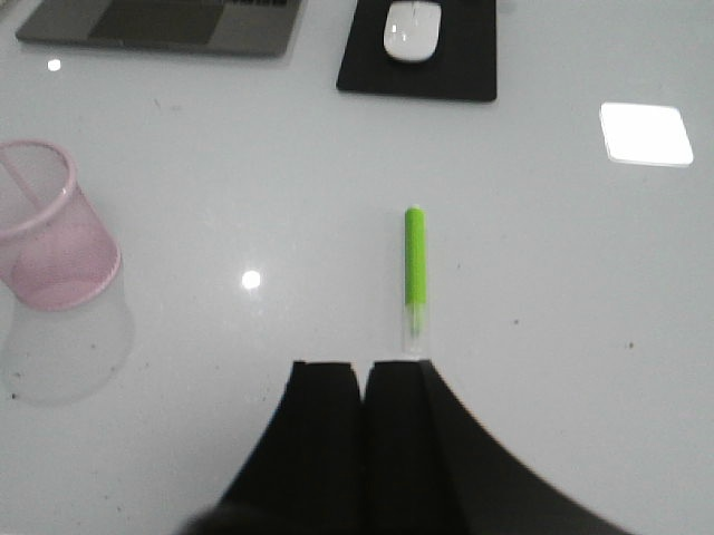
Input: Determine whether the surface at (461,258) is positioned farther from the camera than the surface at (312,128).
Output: No
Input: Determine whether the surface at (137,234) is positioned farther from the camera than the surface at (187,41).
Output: No
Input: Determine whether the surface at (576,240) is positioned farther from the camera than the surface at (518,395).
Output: Yes
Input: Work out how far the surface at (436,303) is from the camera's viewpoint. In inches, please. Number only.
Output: 16
